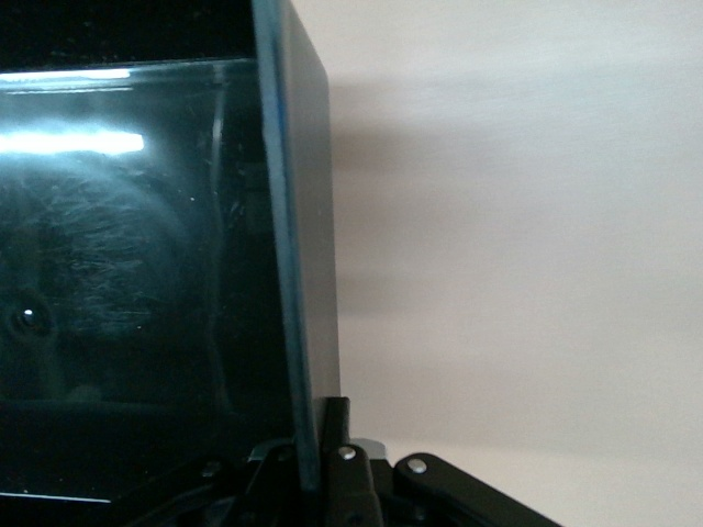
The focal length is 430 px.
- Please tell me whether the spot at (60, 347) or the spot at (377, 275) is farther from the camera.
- the spot at (377, 275)
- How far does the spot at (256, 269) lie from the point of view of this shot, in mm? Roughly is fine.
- about 180 mm
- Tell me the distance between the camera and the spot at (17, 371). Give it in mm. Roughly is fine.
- about 204 mm
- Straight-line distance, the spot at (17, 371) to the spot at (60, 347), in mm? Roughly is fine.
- about 29 mm
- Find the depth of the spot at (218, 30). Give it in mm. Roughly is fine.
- about 132 mm
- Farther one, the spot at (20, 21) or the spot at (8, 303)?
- the spot at (8, 303)
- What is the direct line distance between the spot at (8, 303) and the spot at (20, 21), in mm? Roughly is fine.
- about 128 mm
